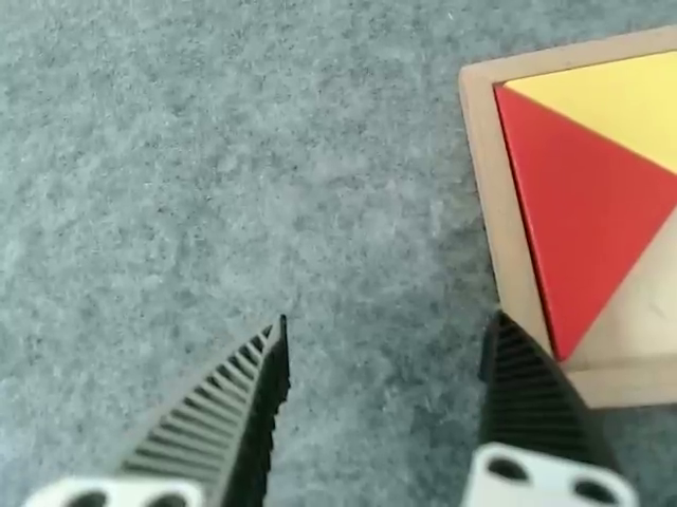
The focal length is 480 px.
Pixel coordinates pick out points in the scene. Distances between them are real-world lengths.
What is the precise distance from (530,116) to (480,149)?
0.018 m

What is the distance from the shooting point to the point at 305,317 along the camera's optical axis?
0.511 ft

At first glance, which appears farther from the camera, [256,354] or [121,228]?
[121,228]

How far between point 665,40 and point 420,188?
0.305 feet

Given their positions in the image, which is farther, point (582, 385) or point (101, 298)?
point (101, 298)

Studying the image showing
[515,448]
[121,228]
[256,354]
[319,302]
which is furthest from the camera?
[121,228]

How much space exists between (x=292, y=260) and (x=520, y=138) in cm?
8.5

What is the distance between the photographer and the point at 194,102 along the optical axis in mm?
190

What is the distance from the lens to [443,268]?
152 mm

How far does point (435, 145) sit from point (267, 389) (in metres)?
0.104

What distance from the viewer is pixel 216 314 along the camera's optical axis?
0.162m

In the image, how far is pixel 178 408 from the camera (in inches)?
3.65

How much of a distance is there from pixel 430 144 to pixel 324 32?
0.216 ft

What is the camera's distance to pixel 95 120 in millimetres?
198

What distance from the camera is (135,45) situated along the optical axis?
8.10 inches

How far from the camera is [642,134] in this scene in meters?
0.148

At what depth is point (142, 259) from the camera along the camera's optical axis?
0.570ft

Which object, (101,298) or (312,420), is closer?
(312,420)

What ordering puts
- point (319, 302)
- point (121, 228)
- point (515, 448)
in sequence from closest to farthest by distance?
point (515, 448)
point (319, 302)
point (121, 228)

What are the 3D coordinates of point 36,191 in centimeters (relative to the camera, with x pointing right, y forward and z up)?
(-12.1, 19.3, 2.6)

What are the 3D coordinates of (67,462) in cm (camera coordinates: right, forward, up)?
(-8.8, 15.6, -6.7)

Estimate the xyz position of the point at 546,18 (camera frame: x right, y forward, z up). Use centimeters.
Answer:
(7.5, 17.2, 8.5)
